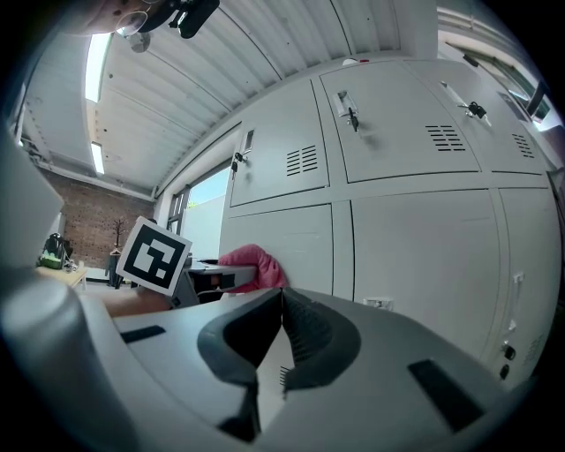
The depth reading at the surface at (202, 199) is 2025 millimeters.
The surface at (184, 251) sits 125 millimeters from the camera.
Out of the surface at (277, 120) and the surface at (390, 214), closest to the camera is the surface at (390, 214).
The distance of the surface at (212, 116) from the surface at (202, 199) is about 1267 millimeters.
